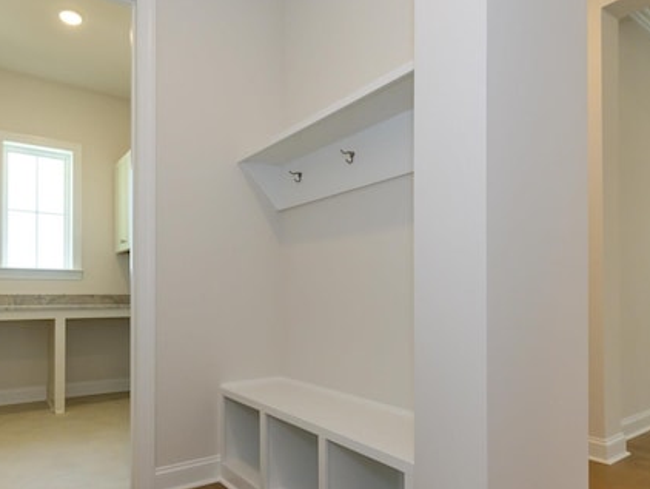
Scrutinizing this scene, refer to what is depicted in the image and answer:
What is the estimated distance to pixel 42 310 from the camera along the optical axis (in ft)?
10.3

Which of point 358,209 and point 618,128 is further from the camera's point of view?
point 618,128

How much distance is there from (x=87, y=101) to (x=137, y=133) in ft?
8.32

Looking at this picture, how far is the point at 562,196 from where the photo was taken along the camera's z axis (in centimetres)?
130

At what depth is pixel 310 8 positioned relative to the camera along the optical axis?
2467 millimetres

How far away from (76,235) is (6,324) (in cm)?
97

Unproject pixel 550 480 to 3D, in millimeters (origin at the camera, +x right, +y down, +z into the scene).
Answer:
(572, 610, 1164)

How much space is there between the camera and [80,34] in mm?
3197

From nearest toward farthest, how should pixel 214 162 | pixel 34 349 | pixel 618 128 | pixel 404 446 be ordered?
pixel 404 446
pixel 214 162
pixel 618 128
pixel 34 349

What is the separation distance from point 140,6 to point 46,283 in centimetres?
263

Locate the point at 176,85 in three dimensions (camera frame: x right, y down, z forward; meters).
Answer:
(-0.72, -0.75, 2.14)

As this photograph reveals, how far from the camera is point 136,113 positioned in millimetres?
2024

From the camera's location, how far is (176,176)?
208 centimetres

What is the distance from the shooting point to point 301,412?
168 cm

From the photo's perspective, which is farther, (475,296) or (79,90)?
(79,90)

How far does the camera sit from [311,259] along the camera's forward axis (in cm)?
227

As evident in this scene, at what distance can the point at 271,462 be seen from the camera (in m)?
1.77

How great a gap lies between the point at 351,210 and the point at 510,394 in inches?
46.4

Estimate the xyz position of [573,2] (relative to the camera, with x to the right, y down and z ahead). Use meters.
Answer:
(0.66, -0.65, 1.40)

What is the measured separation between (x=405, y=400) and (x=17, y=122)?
3.86 m

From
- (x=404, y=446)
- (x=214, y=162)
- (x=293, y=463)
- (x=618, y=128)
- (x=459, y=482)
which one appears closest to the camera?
(x=459, y=482)

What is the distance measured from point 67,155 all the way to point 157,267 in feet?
8.67

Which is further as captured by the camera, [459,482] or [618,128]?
[618,128]
